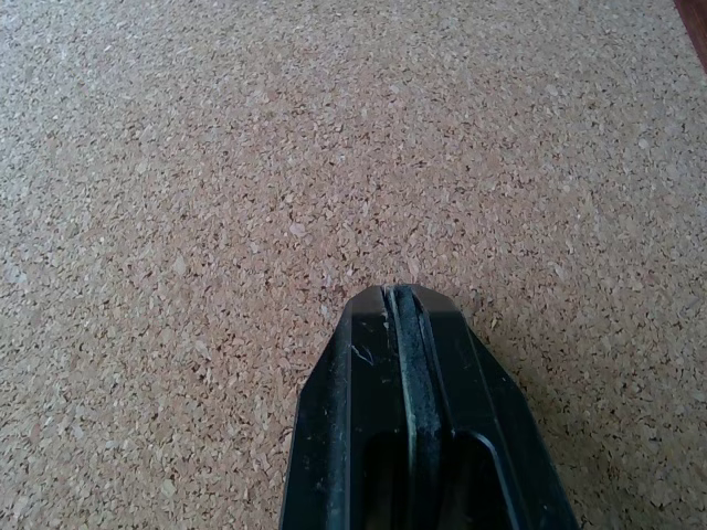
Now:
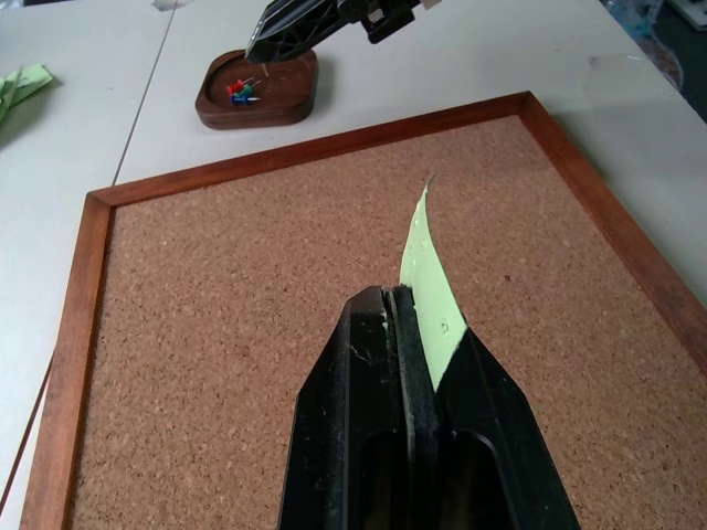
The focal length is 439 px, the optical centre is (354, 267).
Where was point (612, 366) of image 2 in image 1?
[575, 17]
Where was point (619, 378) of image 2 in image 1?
[577, 28]
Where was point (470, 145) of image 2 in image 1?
out of view
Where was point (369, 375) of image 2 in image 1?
on the gripper
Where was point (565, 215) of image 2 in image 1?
out of view
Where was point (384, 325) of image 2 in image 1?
on the gripper
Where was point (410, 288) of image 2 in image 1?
on the gripper
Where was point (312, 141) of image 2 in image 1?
out of view
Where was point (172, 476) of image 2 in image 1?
[49, 51]
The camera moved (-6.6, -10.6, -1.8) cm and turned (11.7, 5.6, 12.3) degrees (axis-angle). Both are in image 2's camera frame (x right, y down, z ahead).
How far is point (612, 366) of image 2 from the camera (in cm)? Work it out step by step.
Match in image 1: (575, 17)
Lens distortion: small
Corrected for the turn = (575, 17) rotated by (-11.7, -5.6, -12.3) degrees = (465, 100)
Disparity in y = 100 - 366 = -266 px
Pixels from centre = 100 - 267 = -167 px
Depth = (focal length · move down - pixels from centre · move ahead) / disparity = (439 · (-10.6) - (-167) · (-1.8)) / (-266) = (-4653.4 - 300.6) / (-266) = -4954 / (-266) = 18.6 cm
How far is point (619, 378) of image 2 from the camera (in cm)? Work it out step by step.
Match in image 1: (577, 28)
Lens distortion: small
Corrected for the turn = (577, 28) rotated by (-11.7, -5.6, -12.3) degrees = (469, 108)
Disparity in y = 108 - 378 = -270 px
Pixels from centre = 108 - 267 = -159 px
Depth = (focal length · move down - pixels from centre · move ahead) / disparity = (439 · (-10.6) - (-159) · (-1.8)) / (-270) = (-4653.4 - 286.2) / (-270) = -4939.6 / (-270) = 18.3 cm
